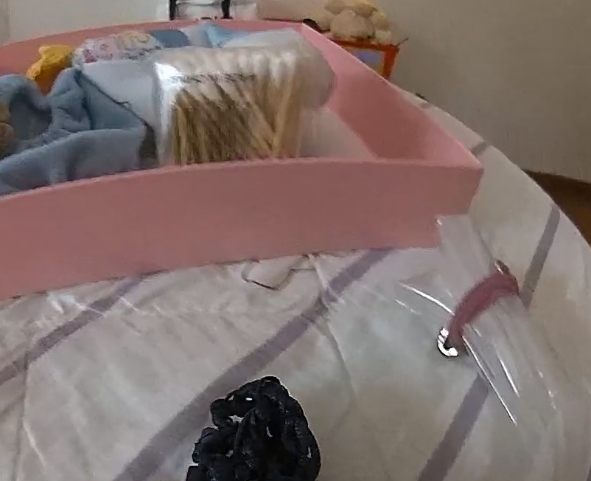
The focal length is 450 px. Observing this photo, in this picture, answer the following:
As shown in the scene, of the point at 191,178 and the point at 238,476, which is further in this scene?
the point at 191,178

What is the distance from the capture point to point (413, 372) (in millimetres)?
204

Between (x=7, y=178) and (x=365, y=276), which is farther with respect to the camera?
(x=365, y=276)

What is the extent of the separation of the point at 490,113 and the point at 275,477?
1826 millimetres

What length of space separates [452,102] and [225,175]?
1.602 meters

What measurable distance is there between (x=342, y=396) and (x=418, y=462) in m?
0.043

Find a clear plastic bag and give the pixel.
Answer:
(493, 316)

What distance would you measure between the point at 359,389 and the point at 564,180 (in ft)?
7.322

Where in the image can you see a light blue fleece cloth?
[53, 140]

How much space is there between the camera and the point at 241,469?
9.3 centimetres

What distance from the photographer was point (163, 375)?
0.175 meters

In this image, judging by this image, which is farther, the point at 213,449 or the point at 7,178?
the point at 7,178

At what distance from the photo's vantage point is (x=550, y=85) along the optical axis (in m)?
1.607

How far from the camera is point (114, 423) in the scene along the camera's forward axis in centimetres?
15.6

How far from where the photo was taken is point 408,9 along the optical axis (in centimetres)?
131.8

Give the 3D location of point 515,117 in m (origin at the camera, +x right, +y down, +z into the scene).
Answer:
(0.864, -0.537, 1.691)

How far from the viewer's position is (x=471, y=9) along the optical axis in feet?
4.422

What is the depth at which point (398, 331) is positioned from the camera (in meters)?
0.220

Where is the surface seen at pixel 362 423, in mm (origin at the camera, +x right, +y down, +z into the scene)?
(29, 73, 179)

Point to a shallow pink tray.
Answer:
[127,223]
